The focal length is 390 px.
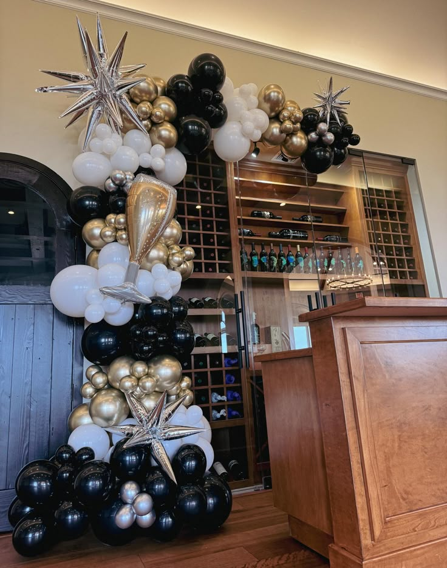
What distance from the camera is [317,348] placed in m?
1.31

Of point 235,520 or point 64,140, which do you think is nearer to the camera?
point 235,520

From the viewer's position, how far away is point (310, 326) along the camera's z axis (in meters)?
1.34

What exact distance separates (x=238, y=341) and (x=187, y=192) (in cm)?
130

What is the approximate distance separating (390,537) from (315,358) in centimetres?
55

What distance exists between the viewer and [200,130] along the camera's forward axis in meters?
2.26

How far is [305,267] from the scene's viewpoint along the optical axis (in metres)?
3.21

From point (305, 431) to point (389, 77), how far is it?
13.1 ft

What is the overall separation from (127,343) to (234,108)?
5.15 feet

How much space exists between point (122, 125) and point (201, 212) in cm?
116

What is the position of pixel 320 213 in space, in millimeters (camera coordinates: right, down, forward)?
(860, -619, 3445)

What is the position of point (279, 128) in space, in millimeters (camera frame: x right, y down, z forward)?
(375, -1036, 2605)

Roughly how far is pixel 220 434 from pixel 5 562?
1460mm

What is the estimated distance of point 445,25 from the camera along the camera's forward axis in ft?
12.0

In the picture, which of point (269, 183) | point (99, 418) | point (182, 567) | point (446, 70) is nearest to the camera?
point (182, 567)

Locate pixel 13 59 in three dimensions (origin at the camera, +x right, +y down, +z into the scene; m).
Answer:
(-1.42, -1.51, 2.63)

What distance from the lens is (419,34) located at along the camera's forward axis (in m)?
3.74

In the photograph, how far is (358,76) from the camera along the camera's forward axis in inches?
155

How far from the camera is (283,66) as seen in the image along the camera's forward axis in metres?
3.59

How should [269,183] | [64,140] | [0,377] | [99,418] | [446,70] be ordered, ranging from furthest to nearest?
[446,70] → [269,183] → [64,140] → [0,377] → [99,418]

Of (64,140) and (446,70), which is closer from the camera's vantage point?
(64,140)

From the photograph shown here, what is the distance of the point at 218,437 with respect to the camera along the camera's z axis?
2762mm

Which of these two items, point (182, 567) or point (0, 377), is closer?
point (182, 567)
